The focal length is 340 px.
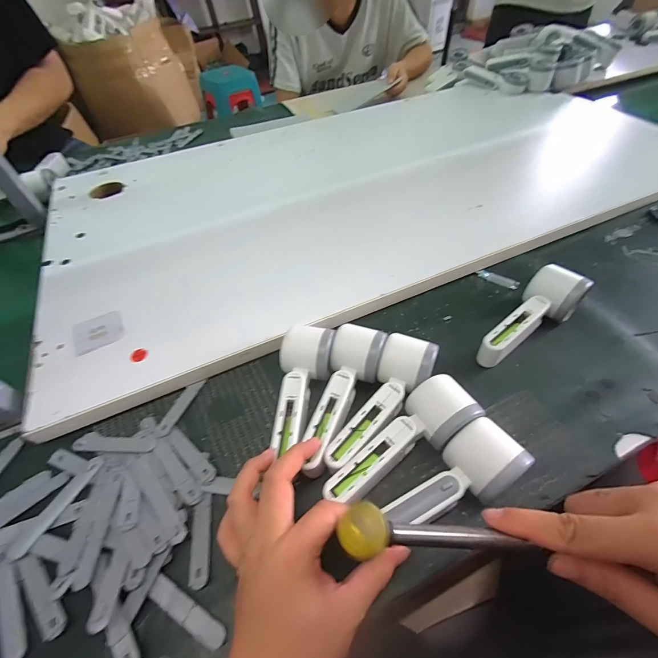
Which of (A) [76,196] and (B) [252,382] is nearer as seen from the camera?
(B) [252,382]

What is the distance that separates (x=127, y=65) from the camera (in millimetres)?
2133

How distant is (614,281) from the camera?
461 mm

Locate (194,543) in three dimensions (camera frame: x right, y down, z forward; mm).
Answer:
(-118, 189, 299)

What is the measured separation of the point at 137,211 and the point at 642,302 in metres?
0.803

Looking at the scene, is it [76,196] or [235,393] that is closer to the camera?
[235,393]

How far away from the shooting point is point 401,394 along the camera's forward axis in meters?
0.338

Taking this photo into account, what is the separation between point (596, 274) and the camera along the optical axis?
0.478 meters

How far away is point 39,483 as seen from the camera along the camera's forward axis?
0.341m

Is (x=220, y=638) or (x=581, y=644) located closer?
(x=220, y=638)

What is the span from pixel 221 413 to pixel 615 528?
342mm

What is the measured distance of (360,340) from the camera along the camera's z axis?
1.192 ft

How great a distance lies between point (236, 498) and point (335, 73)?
1208mm

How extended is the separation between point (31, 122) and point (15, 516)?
98.1 cm

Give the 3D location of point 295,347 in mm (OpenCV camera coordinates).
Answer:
(-37, 20, 373)

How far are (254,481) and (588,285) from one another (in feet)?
1.399

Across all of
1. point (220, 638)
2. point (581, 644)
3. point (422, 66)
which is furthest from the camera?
point (422, 66)

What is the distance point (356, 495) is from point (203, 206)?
2.013 feet

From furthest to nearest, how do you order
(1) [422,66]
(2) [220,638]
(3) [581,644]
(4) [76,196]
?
1. (1) [422,66]
2. (4) [76,196]
3. (3) [581,644]
4. (2) [220,638]

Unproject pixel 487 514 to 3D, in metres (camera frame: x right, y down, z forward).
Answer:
(0.110, 0.129, 0.236)

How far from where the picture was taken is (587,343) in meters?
0.410

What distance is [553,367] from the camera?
0.398 meters

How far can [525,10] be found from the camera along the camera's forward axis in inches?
46.48
